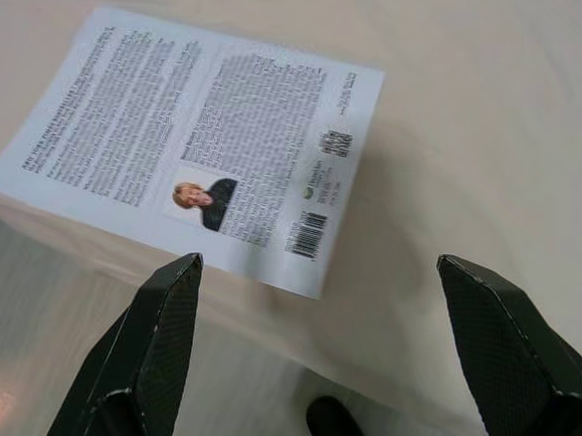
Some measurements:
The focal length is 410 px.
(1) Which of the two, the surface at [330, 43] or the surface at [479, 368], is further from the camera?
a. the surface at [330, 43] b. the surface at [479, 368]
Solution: a
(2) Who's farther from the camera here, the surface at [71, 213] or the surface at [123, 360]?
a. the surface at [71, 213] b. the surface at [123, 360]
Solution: a
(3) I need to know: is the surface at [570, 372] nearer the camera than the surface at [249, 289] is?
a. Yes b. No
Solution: a
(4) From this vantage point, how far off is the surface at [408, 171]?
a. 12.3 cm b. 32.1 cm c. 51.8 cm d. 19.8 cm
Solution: d
